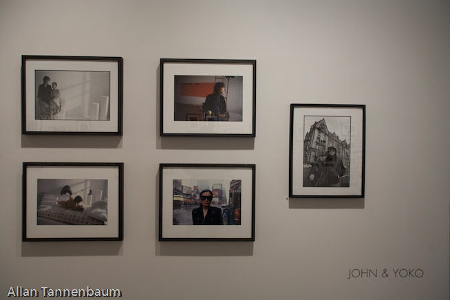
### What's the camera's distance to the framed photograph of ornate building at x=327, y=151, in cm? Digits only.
233

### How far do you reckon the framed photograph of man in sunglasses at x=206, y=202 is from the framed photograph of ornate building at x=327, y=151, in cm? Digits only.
86

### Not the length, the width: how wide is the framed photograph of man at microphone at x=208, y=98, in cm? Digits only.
61

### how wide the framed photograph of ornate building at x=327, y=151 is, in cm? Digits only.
50

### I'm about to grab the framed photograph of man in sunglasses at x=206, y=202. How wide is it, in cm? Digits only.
61

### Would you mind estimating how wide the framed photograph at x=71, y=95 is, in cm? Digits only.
64

